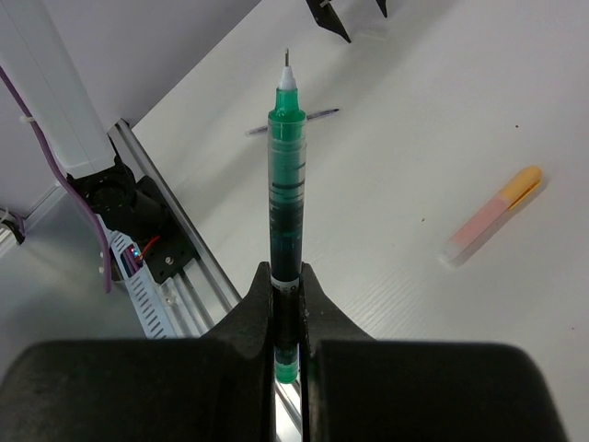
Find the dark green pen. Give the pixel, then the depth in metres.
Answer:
(287, 203), 0.097 metres

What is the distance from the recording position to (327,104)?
0.50 metres

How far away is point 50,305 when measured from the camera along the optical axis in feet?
1.91

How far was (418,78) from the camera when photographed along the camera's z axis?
44.8cm

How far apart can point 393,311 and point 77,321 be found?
1.532ft

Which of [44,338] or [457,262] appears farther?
[44,338]

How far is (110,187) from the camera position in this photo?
427 mm

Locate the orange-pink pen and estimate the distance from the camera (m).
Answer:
[490,216], 0.332 m

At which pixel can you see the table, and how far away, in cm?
(413, 110), 43.2 cm

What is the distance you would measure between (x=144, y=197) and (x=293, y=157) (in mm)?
455

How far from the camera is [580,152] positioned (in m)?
0.33

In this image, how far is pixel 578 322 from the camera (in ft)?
0.93

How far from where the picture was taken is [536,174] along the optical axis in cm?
32.7

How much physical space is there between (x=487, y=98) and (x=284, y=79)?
1.299 feet

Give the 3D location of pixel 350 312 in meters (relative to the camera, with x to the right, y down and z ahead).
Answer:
(0.059, 0.092, 0.366)

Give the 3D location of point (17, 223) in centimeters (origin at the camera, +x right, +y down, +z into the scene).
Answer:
(-54.9, 0.3, 71.1)

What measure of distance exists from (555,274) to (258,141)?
39.0 centimetres

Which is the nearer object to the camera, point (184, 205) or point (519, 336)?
point (519, 336)

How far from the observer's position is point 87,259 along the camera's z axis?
589mm
